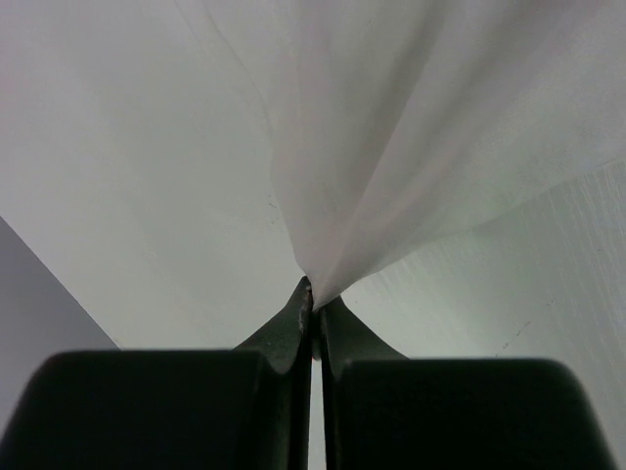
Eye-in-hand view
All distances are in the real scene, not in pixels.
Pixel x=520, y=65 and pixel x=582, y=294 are 0.087 m apart.
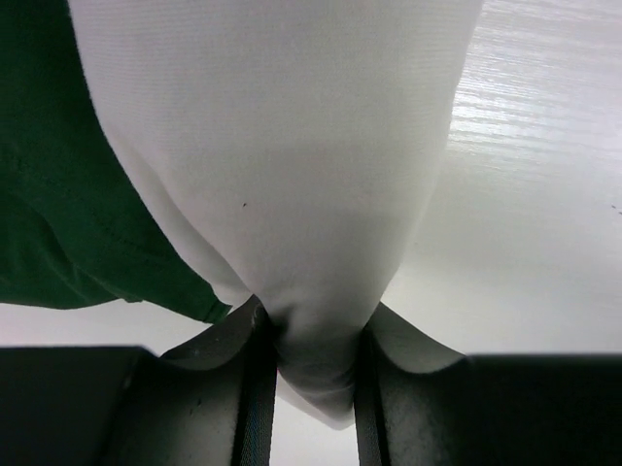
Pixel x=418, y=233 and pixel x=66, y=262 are 0.160 m apart.
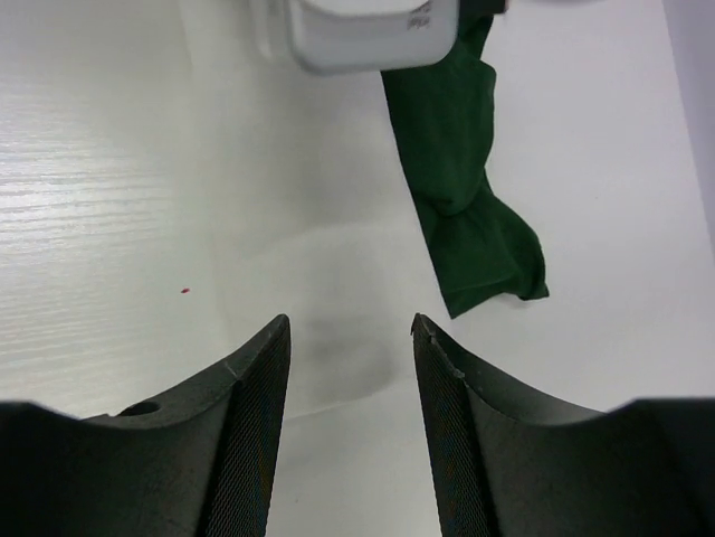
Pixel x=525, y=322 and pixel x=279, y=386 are 0.226 m apart.
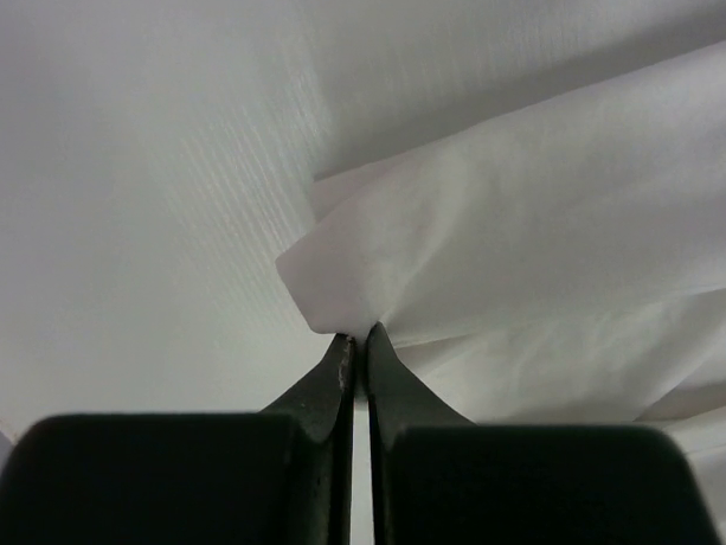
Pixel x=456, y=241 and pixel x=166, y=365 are 0.152 m apart.
